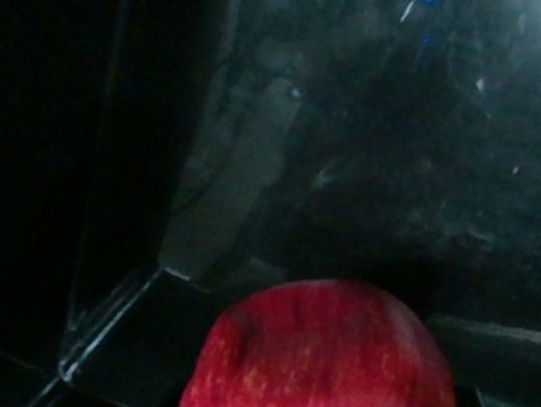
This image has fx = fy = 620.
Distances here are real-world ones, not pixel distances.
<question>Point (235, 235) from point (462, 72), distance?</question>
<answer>8.7 centimeters</answer>
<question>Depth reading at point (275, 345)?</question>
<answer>13.0 centimeters</answer>
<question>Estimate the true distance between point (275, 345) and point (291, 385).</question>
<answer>1.3 centimeters</answer>
